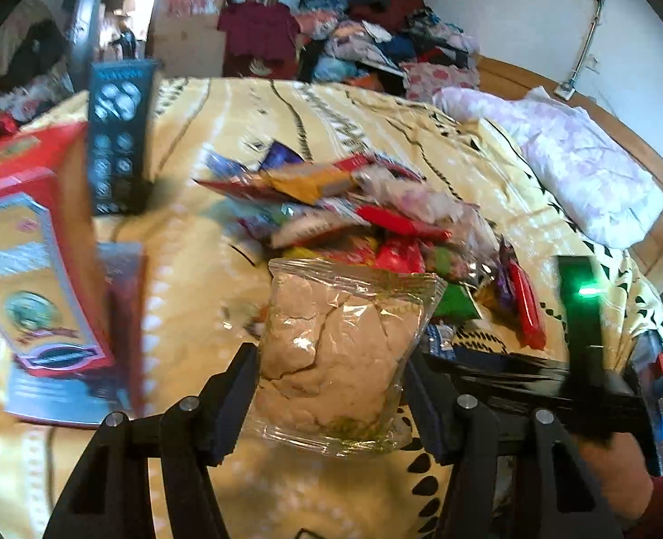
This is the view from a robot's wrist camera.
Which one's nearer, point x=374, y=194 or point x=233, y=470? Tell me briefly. Closer: point x=233, y=470
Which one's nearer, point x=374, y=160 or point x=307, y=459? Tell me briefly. Closer: point x=307, y=459
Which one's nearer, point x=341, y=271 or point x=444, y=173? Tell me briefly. Closer: point x=341, y=271
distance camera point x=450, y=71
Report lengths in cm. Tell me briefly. Roughly 110.2 centimeters from the viewpoint.
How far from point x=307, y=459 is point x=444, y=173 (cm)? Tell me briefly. Roughly 64.3 centimeters.
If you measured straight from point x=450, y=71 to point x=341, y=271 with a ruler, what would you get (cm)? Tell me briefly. approx 157.0 centimeters
